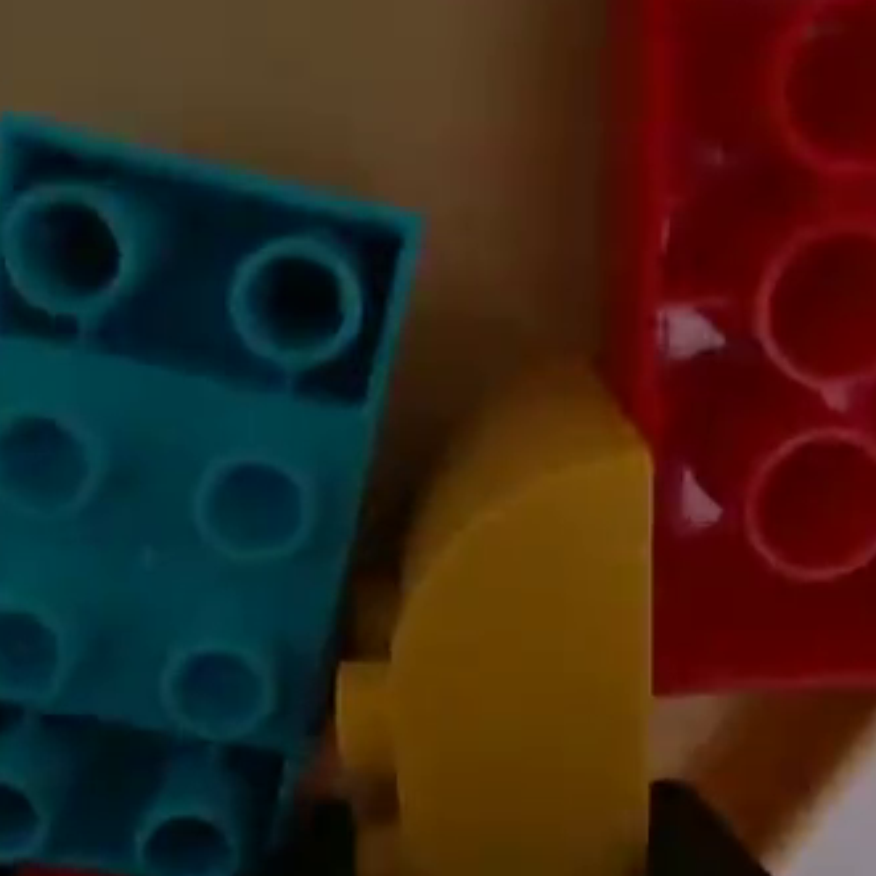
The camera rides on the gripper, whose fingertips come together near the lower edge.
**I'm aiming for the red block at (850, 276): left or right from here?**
Right, as far as I can tell.

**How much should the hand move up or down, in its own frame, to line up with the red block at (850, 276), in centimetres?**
Move the gripper 5.1 cm up.

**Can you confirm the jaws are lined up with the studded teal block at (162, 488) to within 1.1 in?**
No.

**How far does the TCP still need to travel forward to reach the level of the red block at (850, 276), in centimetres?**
Roughly 0.9 cm.

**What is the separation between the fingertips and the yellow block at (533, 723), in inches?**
0.9 in.

